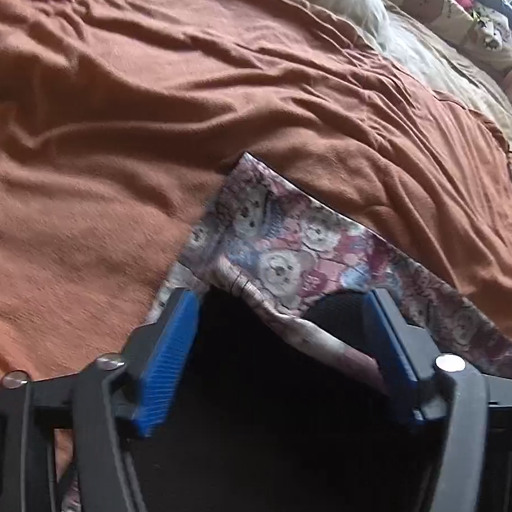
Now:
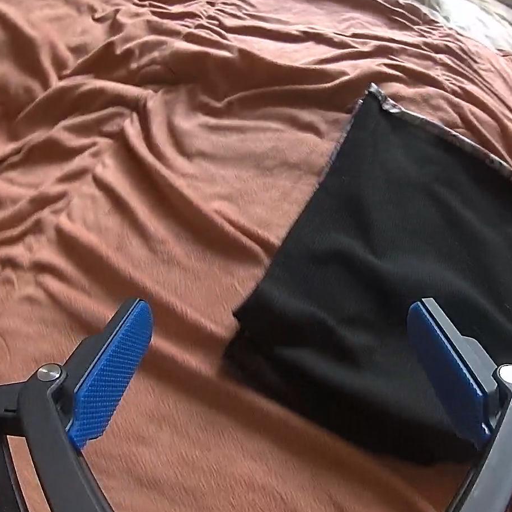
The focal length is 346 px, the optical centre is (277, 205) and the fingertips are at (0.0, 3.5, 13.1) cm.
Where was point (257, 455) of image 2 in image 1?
out of view
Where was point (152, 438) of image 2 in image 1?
out of view
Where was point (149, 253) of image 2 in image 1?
out of view
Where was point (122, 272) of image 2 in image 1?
out of view
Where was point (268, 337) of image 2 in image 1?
out of view
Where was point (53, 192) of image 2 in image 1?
out of view
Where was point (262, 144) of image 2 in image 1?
[73, 222]
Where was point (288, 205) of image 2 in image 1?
[98, 338]
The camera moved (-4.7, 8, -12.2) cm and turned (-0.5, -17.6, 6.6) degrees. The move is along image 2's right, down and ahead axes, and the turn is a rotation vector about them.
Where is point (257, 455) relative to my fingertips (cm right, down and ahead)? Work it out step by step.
In image 1: out of view, so can't triangulate
Depth ≈ 17.6 cm
Right of the camera ≈ -1.3 cm
Down from the camera ≈ 15.7 cm
From the fingertips = (right, down, depth) - fingertips = (-1.3, 15.7, 17.6) - (0.0, 3.5, 13.1) = (-1.3, 12.2, 4.5) cm
If I closed now, would that point be between the fingertips? no
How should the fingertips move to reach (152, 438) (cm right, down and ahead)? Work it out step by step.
In image 1: out of view, so can't triangulate
Depth ≈ 17.3 cm
Right of the camera ≈ -7.9 cm
Down from the camera ≈ 14.9 cm
From the fingertips = (right, down, depth) - fingertips = (-7.9, 14.9, 17.3) - (0.0, 3.5, 13.1) = (-7.9, 11.4, 4.2) cm
If I closed now, would that point be between the fingertips? no
